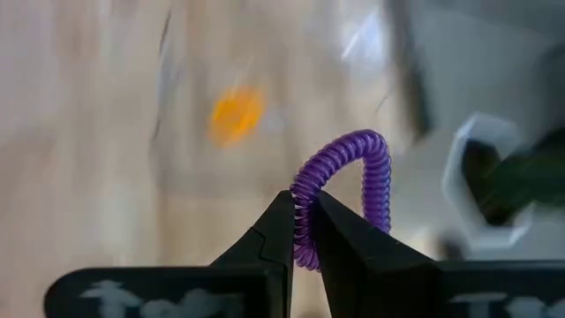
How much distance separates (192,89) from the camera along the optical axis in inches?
13.39

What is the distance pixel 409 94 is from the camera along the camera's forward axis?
466mm

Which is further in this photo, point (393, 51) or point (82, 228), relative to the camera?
point (393, 51)

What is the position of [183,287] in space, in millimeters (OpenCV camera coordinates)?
(-12, 16, 35)

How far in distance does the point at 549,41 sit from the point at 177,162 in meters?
0.807

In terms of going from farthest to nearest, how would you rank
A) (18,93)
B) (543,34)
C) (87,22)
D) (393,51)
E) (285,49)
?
1. (543,34)
2. (393,51)
3. (285,49)
4. (87,22)
5. (18,93)

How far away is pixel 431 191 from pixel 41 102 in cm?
42.4

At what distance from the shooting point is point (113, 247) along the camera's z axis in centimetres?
28.8

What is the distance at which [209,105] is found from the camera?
34.5cm

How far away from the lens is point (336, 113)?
1.344 ft

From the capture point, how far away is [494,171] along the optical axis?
0.956 ft

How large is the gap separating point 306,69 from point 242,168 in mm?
168

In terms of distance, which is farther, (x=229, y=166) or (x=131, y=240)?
(x=229, y=166)

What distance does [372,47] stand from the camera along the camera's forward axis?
0.452 metres

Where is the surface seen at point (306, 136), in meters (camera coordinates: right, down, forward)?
(0.034, -0.027, 0.387)

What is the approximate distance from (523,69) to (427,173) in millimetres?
451

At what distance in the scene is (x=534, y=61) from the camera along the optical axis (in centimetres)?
59.0
